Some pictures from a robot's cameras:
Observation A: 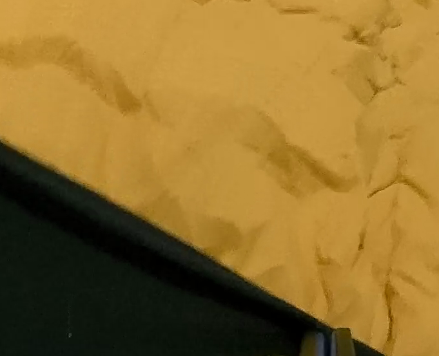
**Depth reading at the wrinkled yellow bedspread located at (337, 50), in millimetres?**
about 331mm

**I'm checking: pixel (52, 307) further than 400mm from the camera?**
no

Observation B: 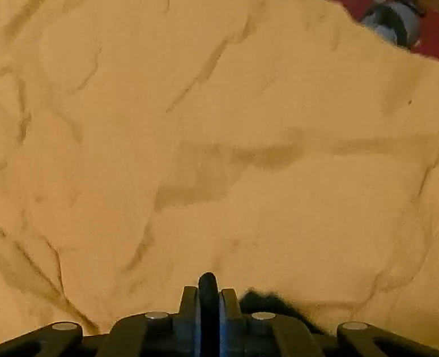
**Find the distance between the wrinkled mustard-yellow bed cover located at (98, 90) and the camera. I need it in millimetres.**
about 375mm

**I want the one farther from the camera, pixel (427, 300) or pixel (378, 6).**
pixel (378, 6)

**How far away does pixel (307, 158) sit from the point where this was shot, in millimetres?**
about 297mm

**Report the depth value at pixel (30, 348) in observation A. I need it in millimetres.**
about 146mm

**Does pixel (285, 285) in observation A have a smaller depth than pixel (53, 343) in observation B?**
no

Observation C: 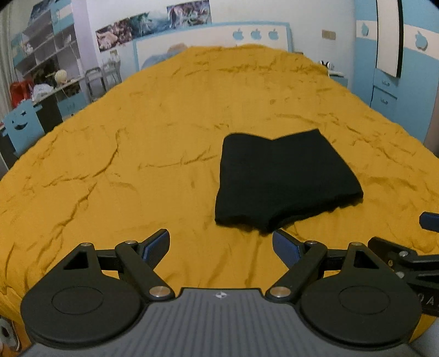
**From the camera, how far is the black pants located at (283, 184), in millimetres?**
about 289mm

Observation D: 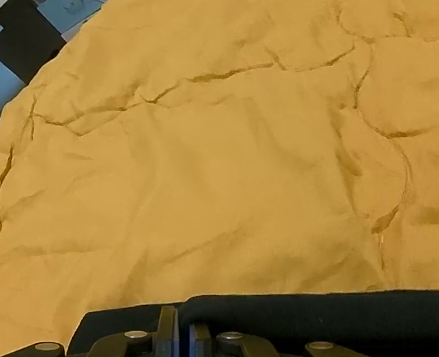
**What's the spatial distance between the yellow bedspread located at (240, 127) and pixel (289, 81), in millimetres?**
about 52mm

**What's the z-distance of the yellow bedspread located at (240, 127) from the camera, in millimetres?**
about 277mm

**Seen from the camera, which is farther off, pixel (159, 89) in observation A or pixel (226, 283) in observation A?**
pixel (159, 89) in observation A

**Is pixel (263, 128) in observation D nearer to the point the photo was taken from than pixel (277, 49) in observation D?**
yes

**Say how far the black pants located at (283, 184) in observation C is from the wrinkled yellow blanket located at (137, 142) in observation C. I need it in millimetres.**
about 417mm

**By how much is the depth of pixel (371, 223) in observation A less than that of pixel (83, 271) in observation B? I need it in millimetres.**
52mm

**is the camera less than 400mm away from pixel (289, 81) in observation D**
yes

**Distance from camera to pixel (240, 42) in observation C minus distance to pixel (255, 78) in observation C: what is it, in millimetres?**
about 635mm

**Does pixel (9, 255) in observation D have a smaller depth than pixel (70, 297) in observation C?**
no

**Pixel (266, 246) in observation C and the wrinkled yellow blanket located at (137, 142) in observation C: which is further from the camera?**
the wrinkled yellow blanket located at (137, 142) in observation C

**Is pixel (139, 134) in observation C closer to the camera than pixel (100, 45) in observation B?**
no

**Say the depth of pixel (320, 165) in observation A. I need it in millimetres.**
about 232mm

